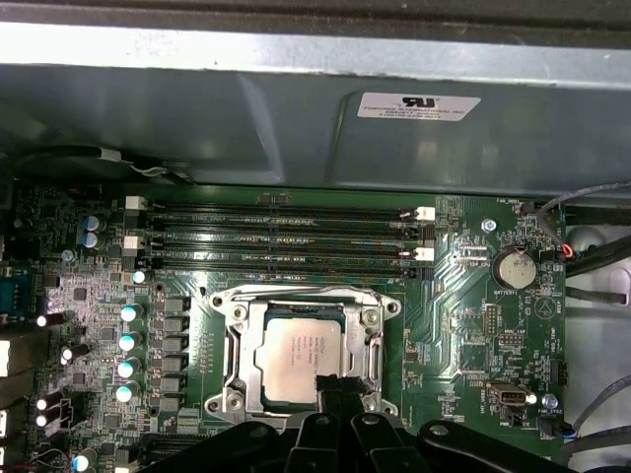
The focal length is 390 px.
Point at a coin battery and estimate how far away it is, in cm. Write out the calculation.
Location: (512, 266)
Edges: (493, 270), (536, 270)
Size in the image = 536 − 493 = 43 px
True size ≈ 2.3 cm
Distance from the camera = focal length × true size ÷ size in the image = 390 × 2.3 ÷ 43 = 20.9 cm
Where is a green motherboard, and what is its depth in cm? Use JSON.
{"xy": [463, 325], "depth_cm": 21.1}
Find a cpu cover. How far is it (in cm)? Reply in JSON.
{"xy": [372, 340], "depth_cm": 20.4}
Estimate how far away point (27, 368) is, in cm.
19.2
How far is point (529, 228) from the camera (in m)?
0.214
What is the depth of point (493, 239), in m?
0.214
